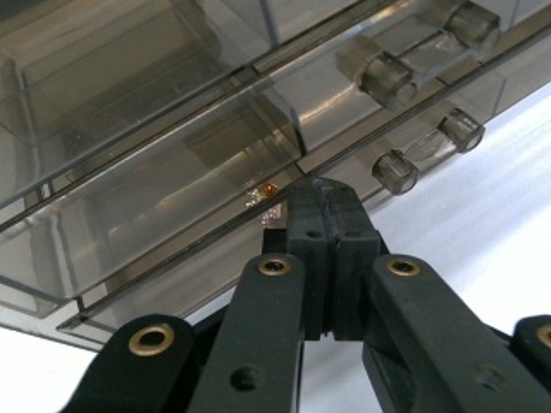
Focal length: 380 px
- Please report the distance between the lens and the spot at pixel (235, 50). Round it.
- Roughly 7 cm
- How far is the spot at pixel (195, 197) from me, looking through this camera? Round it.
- Roughly 9 cm
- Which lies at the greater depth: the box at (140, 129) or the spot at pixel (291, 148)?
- The spot at pixel (291, 148)
